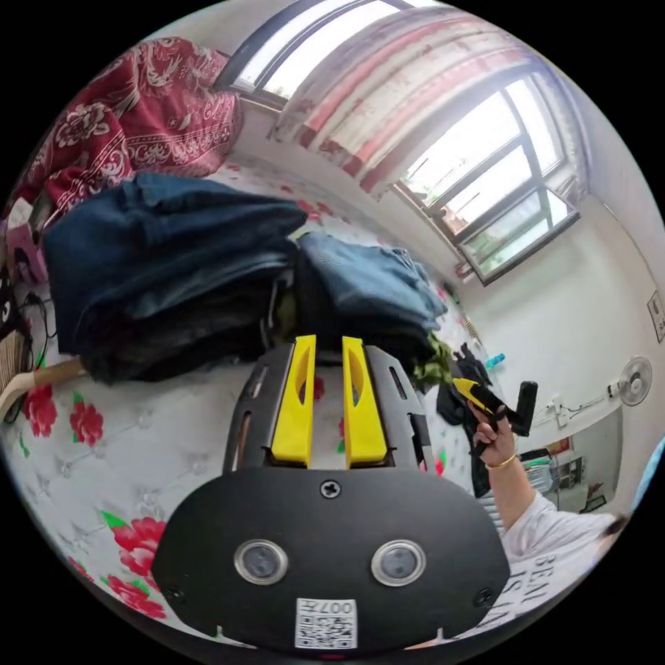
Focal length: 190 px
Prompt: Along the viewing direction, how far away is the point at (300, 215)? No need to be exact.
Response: Its depth is about 18 inches.

